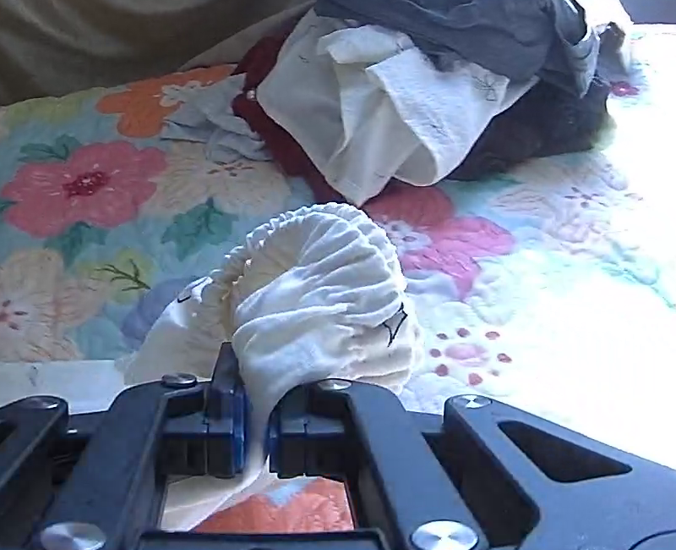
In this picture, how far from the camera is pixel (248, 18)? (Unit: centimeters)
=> 80.7 centimeters
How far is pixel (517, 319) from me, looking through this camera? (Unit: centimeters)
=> 40.9 centimeters
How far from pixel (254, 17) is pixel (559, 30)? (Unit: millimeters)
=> 435 millimeters
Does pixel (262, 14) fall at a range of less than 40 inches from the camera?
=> yes
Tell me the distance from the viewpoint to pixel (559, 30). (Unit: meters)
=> 0.539 meters
